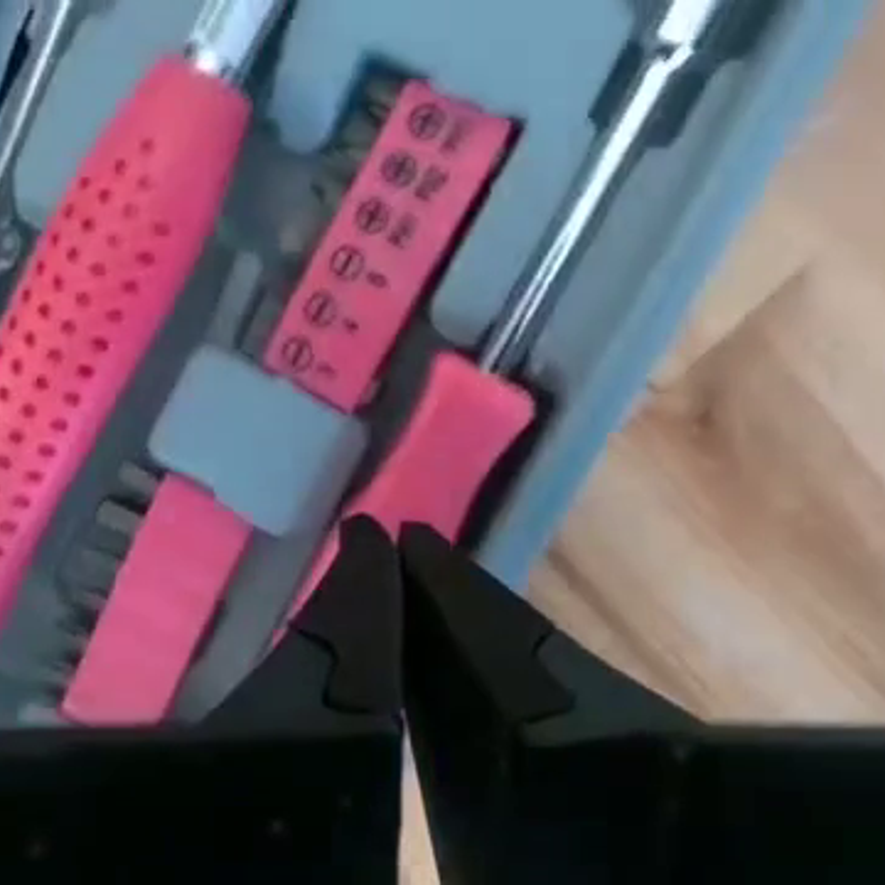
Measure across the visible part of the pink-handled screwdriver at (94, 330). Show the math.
True size ≈ 2.2 cm
Edge pixels: (19, 292), (144, 356)
Apparent size = √((144 - 19)² + (356 - 292)²) = 140 px
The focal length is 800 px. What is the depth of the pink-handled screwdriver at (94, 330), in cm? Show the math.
Distance = focal length × true size / apparent size = 800 × 2.2 / 140 = 12.6 cm
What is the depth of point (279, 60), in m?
0.13
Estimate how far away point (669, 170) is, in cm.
12.2
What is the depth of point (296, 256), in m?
0.13
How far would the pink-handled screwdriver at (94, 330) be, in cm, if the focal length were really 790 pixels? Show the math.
Distance = focal length × true size / apparent size = 790 × 2.2 / 140 = 12.4 cm
